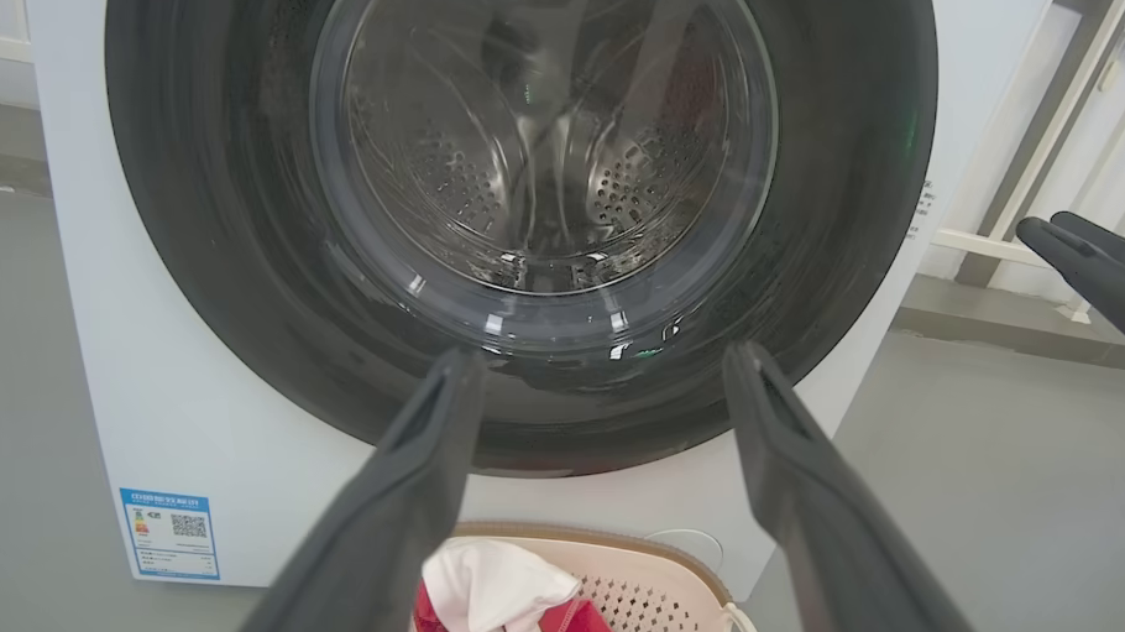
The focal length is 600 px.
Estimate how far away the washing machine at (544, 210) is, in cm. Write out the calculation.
Actual size ≈ 62.4 cm
Edge pixels: (57, 210), (941, 210)
Apparent size = 941 − 57 = 884 px
Distance from the camera = focal length × actual size / apparent size = 600 × 62.4 / 884 = 42.4 cm
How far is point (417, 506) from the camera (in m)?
0.078
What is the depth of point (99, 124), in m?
0.355
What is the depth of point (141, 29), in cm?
30.9
